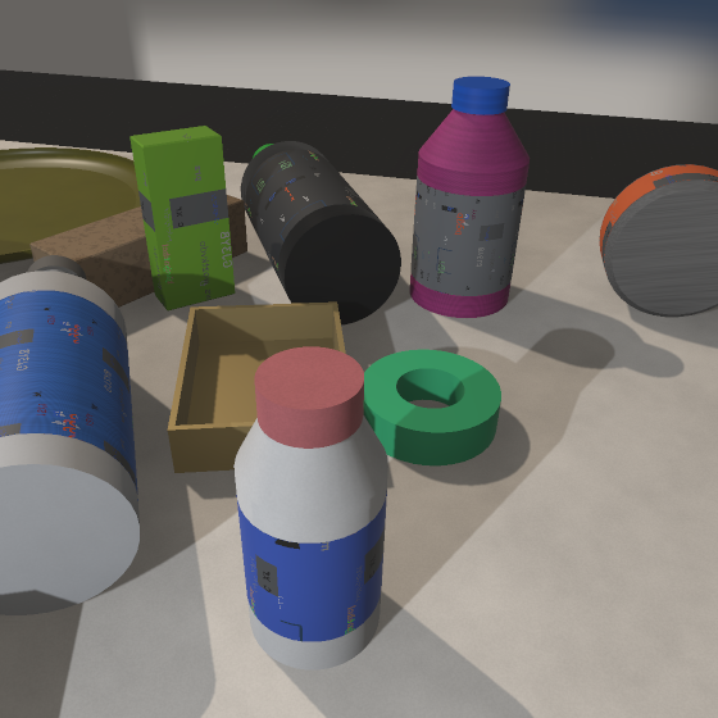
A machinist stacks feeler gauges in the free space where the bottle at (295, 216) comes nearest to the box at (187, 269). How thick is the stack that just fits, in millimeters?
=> ~20 mm.
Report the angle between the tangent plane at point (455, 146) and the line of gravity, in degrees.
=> ~36°.
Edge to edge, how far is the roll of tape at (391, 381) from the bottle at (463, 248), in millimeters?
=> ~68 mm.
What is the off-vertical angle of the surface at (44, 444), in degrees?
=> ~72°.
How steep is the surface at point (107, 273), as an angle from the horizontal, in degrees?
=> ~90°.
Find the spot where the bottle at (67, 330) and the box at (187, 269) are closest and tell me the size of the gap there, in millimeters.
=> ~41 mm.
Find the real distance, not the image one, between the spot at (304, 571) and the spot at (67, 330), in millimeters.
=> ~145 mm.
